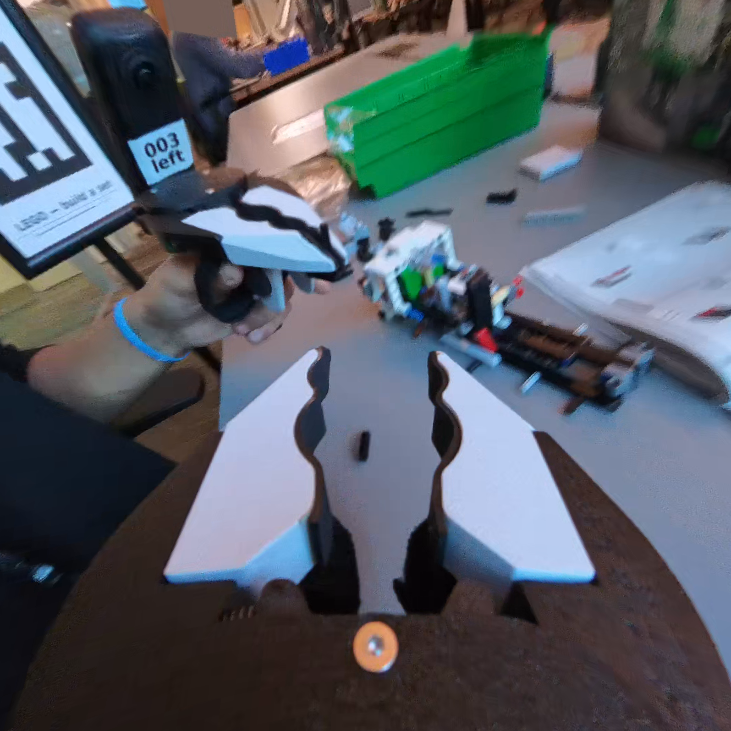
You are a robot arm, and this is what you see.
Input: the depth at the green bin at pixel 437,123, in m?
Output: Approx. 0.519 metres
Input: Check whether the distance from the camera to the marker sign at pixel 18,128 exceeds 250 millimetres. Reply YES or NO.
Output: YES
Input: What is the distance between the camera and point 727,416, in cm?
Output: Approx. 18.8 centimetres
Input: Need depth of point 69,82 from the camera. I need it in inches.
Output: Approx. 24.0 inches
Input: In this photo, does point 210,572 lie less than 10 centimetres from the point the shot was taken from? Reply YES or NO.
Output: YES
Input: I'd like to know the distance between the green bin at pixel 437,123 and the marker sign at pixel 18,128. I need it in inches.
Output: Approx. 23.2 inches
